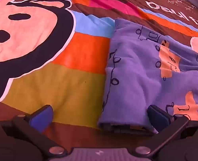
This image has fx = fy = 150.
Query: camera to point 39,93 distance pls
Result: 0.158 metres
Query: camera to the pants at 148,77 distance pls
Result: 0.178 metres
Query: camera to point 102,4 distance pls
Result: 0.376 metres
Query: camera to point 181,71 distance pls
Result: 0.199 metres
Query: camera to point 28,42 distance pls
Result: 0.211 metres
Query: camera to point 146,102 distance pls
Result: 0.153 metres
